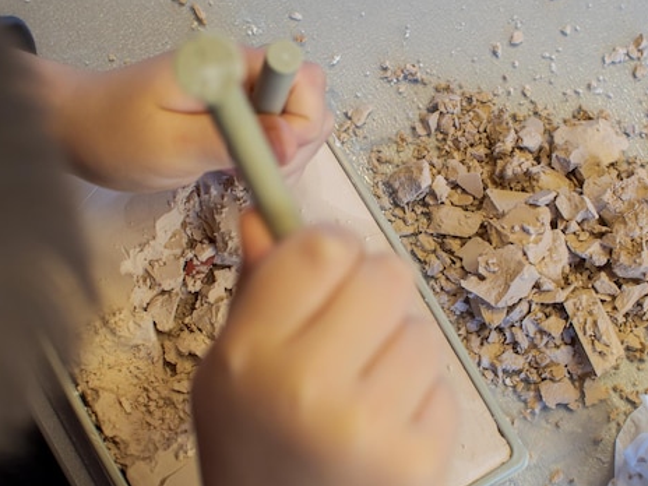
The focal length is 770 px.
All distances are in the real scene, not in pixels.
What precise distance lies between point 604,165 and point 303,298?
41 cm

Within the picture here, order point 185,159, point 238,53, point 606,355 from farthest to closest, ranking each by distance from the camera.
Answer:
1. point 606,355
2. point 185,159
3. point 238,53

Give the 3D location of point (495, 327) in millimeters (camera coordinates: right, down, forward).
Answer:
(130, 64, 579)

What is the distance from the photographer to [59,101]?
486 mm

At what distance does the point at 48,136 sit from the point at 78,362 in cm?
26

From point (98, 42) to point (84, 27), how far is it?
0.02 meters

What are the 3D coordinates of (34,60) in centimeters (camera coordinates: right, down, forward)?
(-18, -12, 50)

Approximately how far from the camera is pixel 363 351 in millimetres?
281

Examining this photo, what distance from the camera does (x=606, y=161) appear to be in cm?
61

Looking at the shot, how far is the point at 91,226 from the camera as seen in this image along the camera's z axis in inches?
20.1

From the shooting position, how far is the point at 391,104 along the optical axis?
0.64 meters

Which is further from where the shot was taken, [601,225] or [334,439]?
[601,225]

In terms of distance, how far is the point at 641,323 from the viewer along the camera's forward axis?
60 cm

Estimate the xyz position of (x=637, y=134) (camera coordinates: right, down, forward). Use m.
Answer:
(0.27, -0.09, 0.64)

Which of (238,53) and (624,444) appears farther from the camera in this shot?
(624,444)

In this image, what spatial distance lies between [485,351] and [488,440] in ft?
0.25

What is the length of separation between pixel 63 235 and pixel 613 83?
0.54 metres

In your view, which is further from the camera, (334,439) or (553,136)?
(553,136)

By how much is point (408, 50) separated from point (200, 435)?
0.43 metres

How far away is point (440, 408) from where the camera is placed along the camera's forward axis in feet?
0.99

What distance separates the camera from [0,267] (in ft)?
0.78

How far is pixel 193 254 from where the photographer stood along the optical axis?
1.78ft

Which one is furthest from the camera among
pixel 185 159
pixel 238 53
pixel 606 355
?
pixel 606 355
